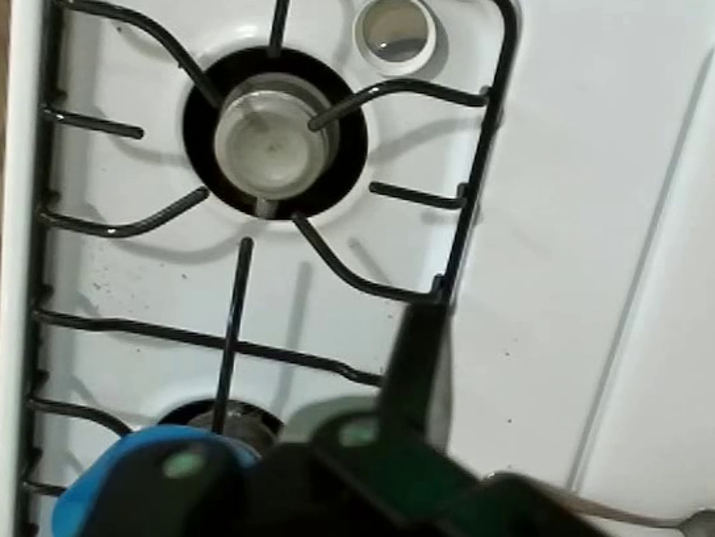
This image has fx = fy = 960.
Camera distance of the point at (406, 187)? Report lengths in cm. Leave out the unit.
55.3
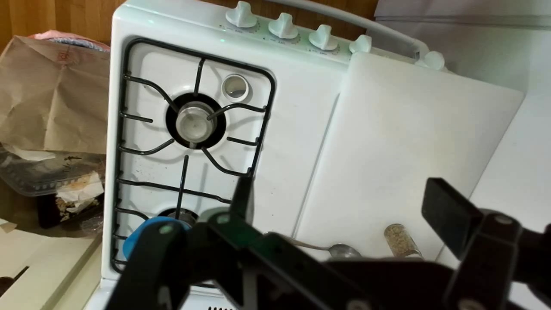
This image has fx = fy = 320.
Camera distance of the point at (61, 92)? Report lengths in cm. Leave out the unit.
66.9
